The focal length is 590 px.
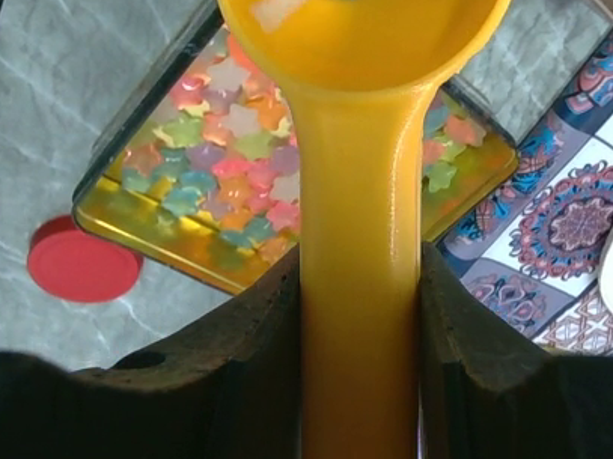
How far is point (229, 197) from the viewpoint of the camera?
0.35m

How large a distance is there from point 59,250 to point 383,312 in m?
0.30

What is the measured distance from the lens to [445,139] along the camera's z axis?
0.34 meters

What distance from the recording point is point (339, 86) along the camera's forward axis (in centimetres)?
10.0

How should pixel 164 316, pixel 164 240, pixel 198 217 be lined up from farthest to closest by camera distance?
pixel 164 316, pixel 198 217, pixel 164 240

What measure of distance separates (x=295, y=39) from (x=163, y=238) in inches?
9.72

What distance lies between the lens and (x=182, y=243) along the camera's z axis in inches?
13.73

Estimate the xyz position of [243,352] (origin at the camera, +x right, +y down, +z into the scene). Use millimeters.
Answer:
(-8, 16, 81)

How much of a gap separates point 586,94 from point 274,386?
304mm

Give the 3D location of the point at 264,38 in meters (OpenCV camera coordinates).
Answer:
(-0.008, -0.034, 0.105)

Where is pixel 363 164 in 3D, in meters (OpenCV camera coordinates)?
(0.010, -0.011, 0.102)

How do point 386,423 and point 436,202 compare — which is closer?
point 386,423

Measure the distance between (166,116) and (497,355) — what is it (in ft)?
0.89

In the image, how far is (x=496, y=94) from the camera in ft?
1.10

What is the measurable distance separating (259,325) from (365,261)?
0.02m

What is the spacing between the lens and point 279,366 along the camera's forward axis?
0.09 meters

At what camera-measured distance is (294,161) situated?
0.34 m

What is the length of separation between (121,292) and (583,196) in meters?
0.32

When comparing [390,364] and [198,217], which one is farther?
[198,217]

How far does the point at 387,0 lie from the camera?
0.367ft

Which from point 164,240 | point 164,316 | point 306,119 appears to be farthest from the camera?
point 164,316

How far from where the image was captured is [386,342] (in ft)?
0.35

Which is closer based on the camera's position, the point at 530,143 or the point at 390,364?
the point at 390,364
